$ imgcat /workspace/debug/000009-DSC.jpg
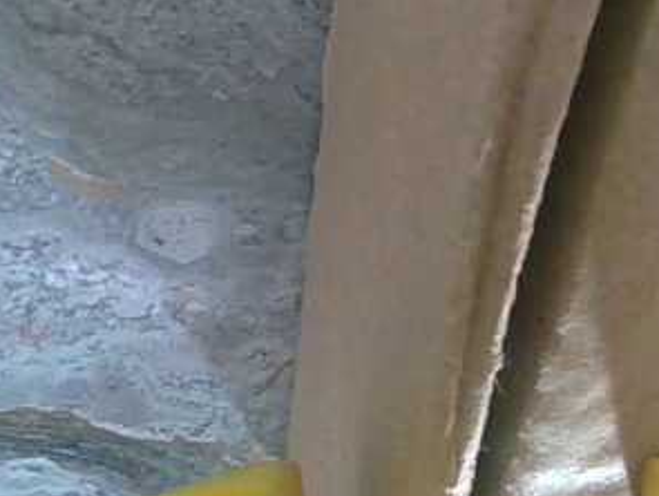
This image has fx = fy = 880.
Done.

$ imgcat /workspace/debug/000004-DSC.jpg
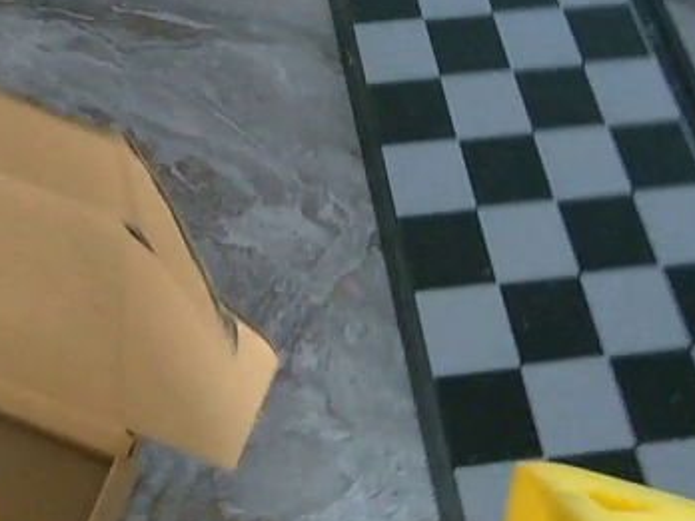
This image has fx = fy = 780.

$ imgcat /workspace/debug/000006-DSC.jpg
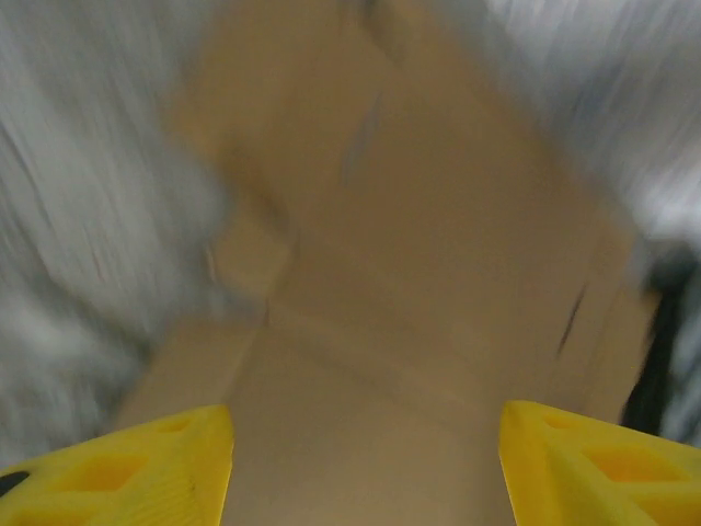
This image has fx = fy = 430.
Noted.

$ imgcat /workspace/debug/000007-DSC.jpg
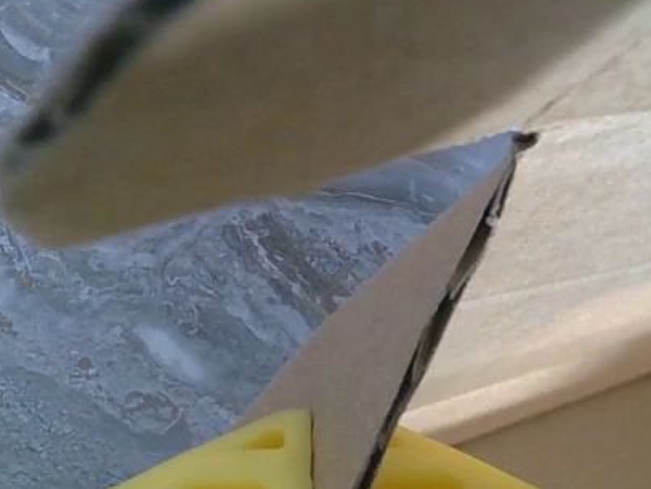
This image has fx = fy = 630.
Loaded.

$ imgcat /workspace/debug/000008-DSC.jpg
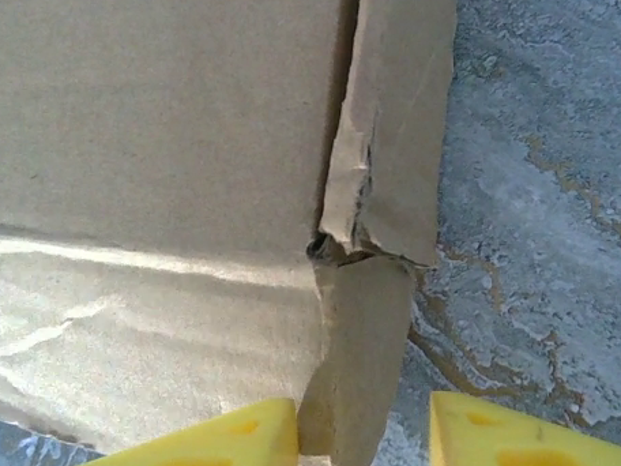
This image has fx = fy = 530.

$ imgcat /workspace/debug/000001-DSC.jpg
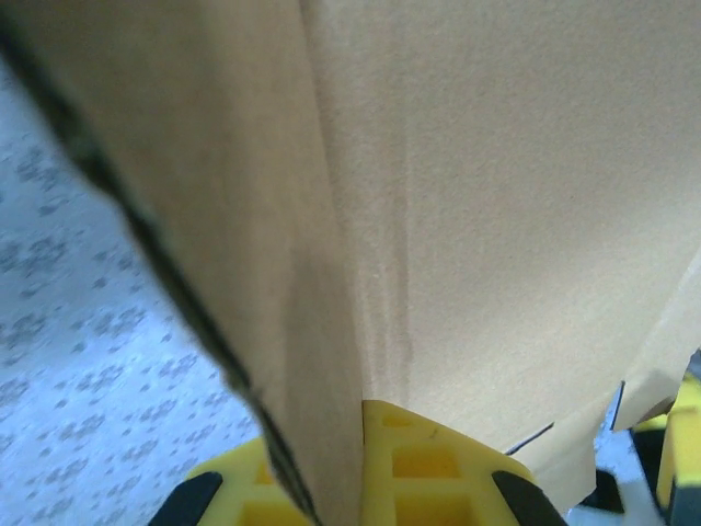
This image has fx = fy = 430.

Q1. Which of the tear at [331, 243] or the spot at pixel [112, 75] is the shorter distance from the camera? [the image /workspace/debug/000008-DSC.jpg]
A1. The tear at [331, 243].

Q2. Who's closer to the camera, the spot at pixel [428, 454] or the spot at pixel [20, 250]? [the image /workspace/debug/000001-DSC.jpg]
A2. The spot at pixel [428, 454].

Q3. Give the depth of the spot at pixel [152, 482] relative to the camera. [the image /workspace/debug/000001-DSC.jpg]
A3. 66.9 cm.

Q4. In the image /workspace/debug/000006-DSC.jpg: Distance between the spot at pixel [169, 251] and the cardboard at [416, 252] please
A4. 17.0 cm.

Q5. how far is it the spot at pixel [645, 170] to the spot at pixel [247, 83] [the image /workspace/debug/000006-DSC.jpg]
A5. 40.4 cm.

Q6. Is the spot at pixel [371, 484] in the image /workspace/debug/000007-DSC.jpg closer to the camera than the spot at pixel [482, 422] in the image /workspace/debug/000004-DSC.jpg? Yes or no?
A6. Yes.

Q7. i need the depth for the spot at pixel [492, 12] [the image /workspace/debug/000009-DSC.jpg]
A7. 6.8 cm.

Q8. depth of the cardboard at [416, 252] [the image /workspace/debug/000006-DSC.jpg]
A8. 32.0 cm.

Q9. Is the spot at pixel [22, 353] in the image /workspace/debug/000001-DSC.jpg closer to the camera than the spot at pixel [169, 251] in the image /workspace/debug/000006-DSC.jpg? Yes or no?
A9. No.

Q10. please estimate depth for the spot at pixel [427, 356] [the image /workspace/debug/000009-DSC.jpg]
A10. 8.6 cm.

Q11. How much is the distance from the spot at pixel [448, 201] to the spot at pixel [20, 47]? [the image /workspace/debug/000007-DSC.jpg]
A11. 26.5 cm.

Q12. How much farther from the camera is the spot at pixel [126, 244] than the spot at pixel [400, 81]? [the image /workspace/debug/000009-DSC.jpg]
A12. 3.2 cm.

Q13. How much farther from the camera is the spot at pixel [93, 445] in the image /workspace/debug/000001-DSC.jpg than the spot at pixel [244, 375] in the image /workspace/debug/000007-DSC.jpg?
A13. 27.3 cm.

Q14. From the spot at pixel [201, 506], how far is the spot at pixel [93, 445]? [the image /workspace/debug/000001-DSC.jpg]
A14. 60.5 cm.

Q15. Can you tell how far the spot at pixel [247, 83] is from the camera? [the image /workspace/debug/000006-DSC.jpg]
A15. 25.4 cm.

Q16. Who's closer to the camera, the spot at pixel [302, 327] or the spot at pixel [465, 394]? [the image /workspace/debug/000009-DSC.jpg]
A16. The spot at pixel [465, 394].

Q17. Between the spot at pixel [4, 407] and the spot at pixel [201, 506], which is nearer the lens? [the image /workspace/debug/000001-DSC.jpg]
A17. The spot at pixel [201, 506].

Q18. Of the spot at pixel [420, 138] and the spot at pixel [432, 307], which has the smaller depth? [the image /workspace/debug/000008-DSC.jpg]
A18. The spot at pixel [420, 138].

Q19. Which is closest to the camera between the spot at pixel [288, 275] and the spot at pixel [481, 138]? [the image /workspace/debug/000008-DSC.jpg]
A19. The spot at pixel [288, 275].

